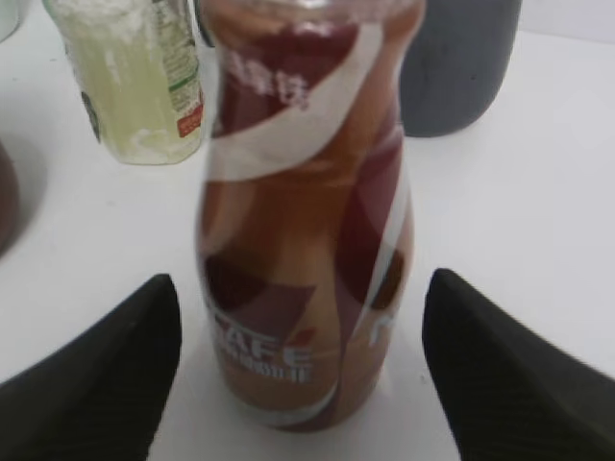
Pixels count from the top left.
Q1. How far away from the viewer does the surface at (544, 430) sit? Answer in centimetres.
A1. Looks like 6.9 cm.

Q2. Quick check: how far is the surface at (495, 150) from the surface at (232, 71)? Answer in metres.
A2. Estimated: 0.205 m.

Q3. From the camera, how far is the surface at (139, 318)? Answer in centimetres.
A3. Close to 9.5 cm.

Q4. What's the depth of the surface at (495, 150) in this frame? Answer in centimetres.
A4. Close to 24.8 cm.

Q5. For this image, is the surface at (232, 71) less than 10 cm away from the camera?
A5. Yes.

